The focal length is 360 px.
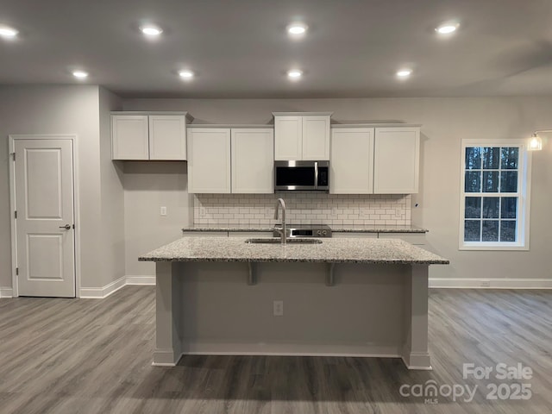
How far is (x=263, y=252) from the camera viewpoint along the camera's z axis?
2557 millimetres

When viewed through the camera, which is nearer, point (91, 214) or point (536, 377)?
point (536, 377)

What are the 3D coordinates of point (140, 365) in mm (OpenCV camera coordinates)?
(-1027, 1196, 2697)

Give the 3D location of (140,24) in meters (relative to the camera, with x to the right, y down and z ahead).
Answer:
(-1.02, -1.36, 2.67)

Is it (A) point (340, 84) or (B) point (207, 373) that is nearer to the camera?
(B) point (207, 373)

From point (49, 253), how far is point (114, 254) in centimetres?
73

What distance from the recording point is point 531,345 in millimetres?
3053

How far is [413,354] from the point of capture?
2625 millimetres

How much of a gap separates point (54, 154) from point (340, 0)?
377 centimetres

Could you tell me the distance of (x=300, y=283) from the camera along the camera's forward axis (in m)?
2.82

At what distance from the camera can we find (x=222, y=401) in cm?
224

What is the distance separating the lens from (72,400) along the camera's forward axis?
7.37ft

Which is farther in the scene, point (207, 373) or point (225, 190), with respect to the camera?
point (225, 190)

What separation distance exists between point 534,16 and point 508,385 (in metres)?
2.57

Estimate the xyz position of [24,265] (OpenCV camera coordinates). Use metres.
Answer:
(-3.11, 0.72, 4.41)

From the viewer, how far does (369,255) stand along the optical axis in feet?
8.05

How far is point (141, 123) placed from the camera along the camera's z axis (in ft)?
15.0

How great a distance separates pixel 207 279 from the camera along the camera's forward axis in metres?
2.83

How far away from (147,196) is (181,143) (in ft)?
3.13

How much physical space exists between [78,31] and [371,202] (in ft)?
12.5

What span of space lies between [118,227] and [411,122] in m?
4.21
